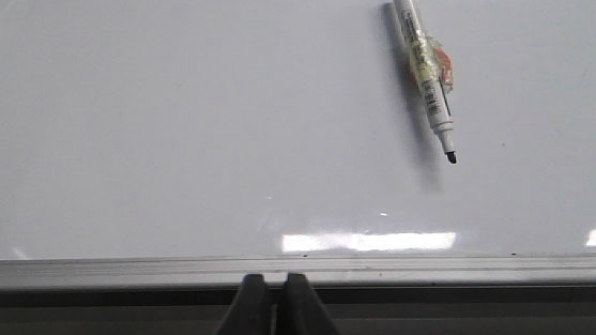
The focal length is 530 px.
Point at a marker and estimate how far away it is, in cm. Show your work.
Location: (425, 71)
Opposite edges: (413, 73), (437, 65)
Size in pixels = sqrt((437 - 413)**2 + (73 - 65)**2) = 25 px
True size ~ 1.6 cm
Distance = focal length * true size / size in pixels = 530 * 1.6 / 25 = 33.9 cm
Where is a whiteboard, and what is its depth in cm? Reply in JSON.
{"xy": [166, 108], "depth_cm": 36.2}
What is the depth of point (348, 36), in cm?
38.2
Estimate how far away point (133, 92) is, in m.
0.364
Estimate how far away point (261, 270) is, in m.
0.340
